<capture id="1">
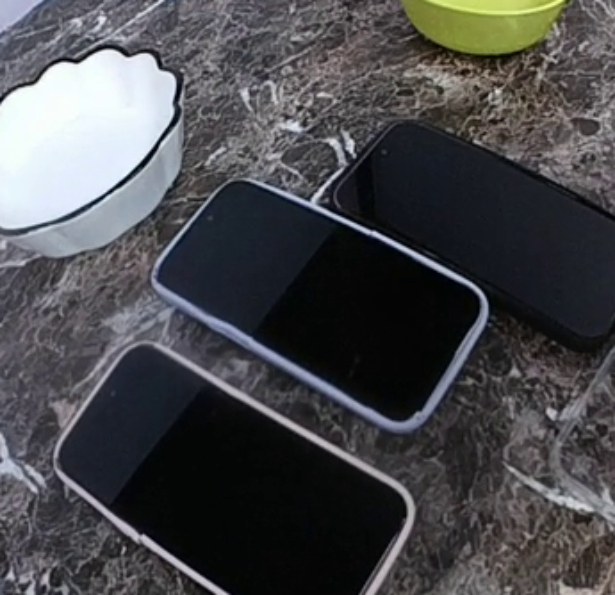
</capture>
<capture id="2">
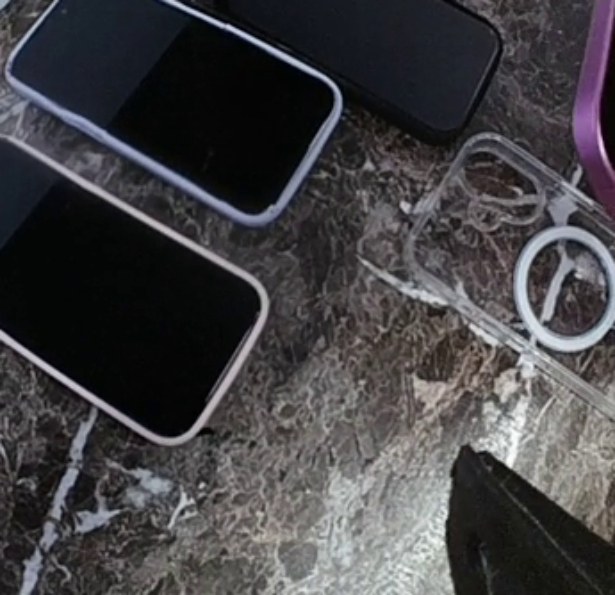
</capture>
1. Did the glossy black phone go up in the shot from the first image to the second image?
yes
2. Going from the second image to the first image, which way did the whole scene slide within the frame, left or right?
right
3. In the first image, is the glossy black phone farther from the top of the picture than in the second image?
yes
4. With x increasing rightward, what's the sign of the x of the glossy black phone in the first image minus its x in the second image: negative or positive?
positive
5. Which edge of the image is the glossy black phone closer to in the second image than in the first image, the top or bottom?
top
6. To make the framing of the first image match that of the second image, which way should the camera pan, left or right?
right
